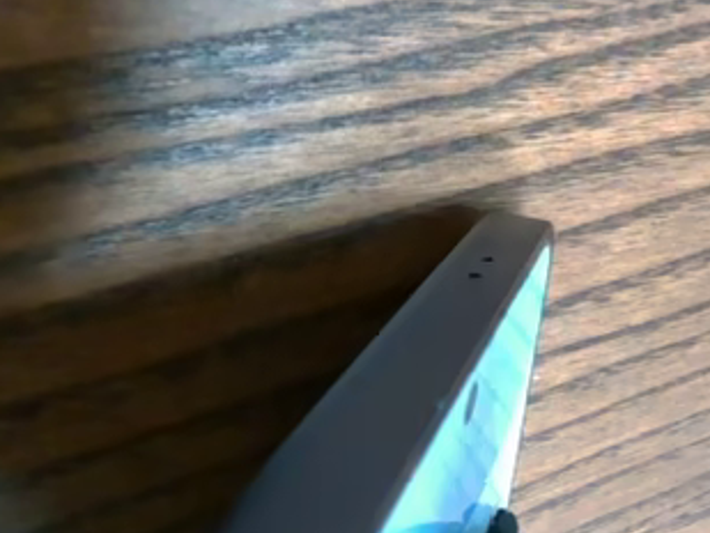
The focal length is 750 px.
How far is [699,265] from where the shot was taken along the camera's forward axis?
11.1cm

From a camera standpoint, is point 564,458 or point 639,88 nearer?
point 639,88

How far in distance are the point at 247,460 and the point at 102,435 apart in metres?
0.017

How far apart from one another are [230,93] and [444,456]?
39 millimetres

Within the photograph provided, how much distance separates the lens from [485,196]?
0.089 m

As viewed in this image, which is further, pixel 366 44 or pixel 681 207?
pixel 681 207

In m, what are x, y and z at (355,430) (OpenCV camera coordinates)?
(0.000, 0.014, 0.064)

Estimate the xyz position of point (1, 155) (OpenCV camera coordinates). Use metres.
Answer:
(-0.030, -0.009, 0.065)

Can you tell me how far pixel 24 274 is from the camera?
6.9 centimetres

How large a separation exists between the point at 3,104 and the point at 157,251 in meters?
0.019

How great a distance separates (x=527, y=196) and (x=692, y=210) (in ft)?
0.100

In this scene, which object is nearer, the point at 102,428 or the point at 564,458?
the point at 102,428

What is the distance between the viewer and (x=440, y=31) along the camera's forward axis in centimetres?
7.8

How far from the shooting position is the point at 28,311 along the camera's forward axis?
0.071 m

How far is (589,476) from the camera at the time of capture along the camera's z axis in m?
0.119

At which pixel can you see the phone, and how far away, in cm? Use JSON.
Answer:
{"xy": [403, 412], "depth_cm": 6.6}

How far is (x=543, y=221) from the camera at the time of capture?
0.290 ft

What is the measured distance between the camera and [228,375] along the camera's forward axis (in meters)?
0.083
